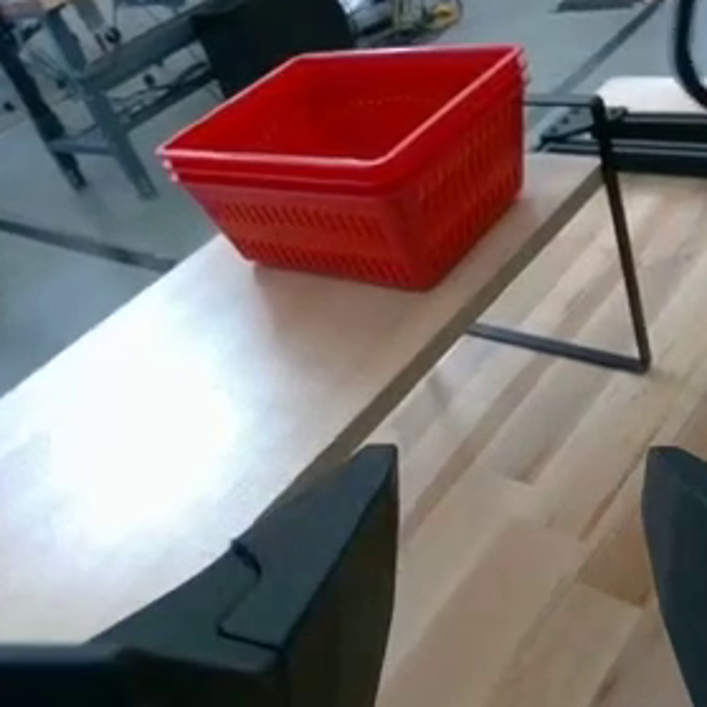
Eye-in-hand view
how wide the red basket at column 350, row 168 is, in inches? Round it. 7 inches.
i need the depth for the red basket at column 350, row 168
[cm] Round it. 34 centimetres.
